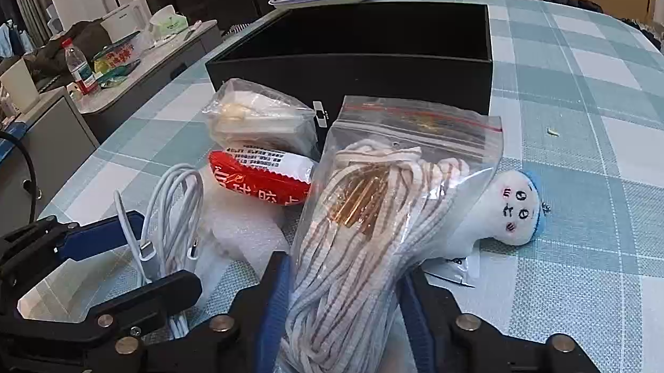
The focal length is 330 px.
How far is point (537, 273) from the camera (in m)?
0.135
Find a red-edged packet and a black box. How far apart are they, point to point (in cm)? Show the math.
Red-edged packet: pixel (279, 177), depth ≈ 14.4 cm
Black box: pixel (456, 62), depth ≈ 13.8 cm
Offset across the image ≈ 9.7 cm
Depth offset = 14.4 − 13.8 = 0.6 cm
Straight-line distance = √(offset across the image² + depth offset²) = √(9.7² + 0.6²) = 9.7 cm
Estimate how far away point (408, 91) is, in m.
0.152
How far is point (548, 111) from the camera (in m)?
0.220
